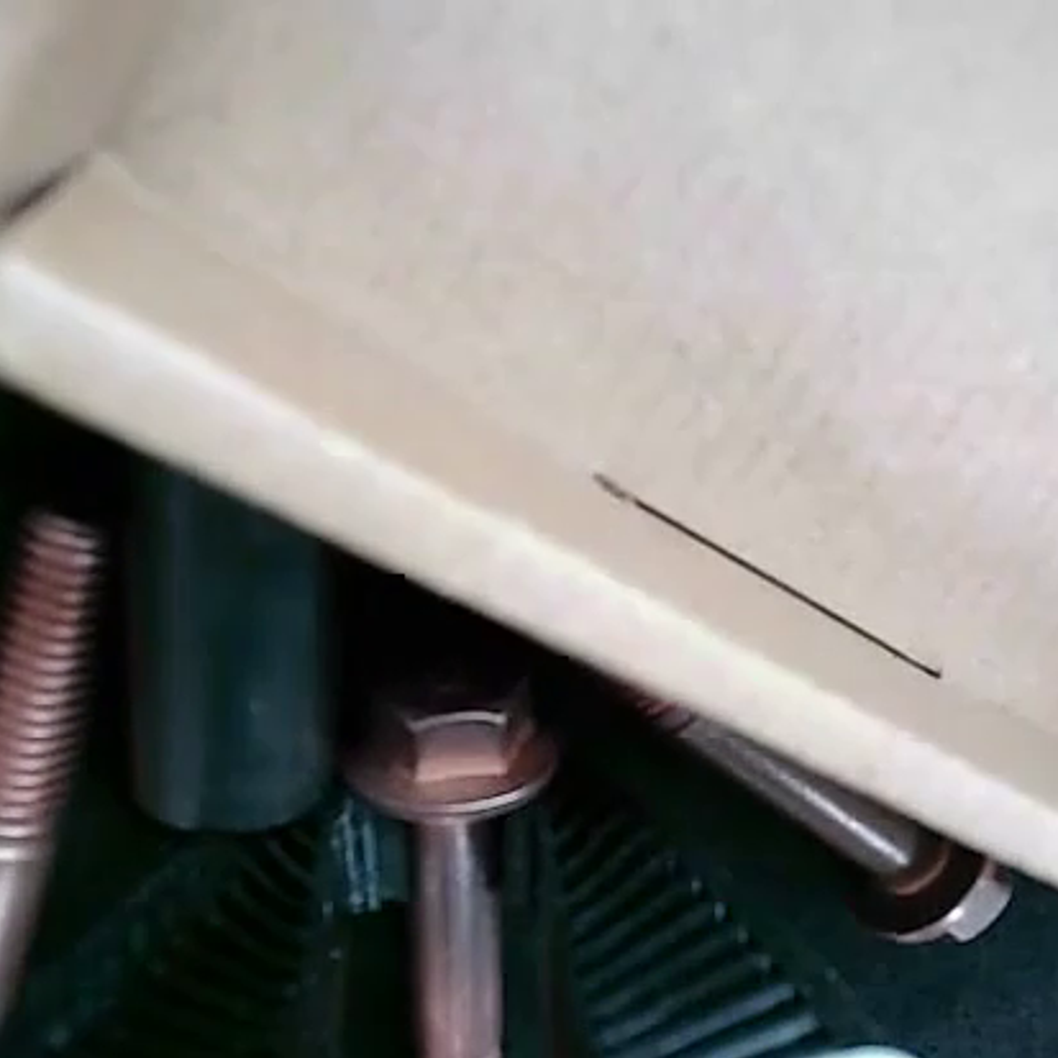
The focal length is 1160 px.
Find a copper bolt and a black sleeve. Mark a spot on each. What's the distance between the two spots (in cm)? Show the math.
Copper bolt: at (447, 754), depth ≈ 10.1 cm
Black sleeve: at (229, 667), depth ≈ 9.4 cm
Offset across the image ≈ 1.9 cm
Depth offset = 10.1 - 9.4 = 0.7 cm
Total distance = sqrt(offset across the image^2 + depth offset^2) = sqrt(1.9^2 + 0.7^2) = 2.0 cm
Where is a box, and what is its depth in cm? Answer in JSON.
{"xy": [774, 285], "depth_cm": 10.6}
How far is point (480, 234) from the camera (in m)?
0.099
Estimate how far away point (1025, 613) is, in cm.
12.6
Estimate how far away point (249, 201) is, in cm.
9.4
